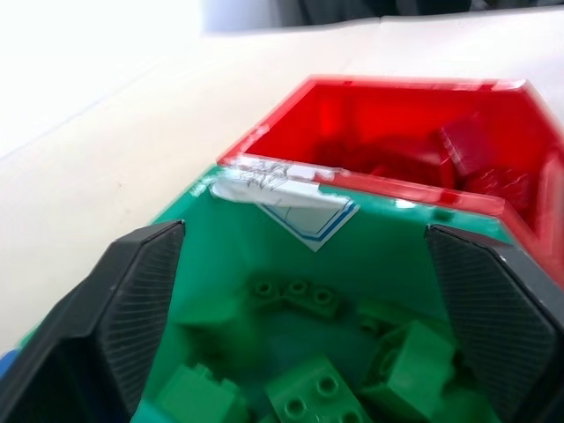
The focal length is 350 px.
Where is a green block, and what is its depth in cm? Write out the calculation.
Pixel: (410, 370)
Opposite edges: (375, 356), (444, 385)
Size in the image = √((444 − 375)² + (385 − 356)²) = 75 px
Physical size ≈ 3.1 cm
Distance = focal length × physical size ÷ size in the image = 350 × 3.1 ÷ 75 = 14.5 cm
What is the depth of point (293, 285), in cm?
19.5
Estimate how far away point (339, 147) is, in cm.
25.6
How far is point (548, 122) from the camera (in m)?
0.192
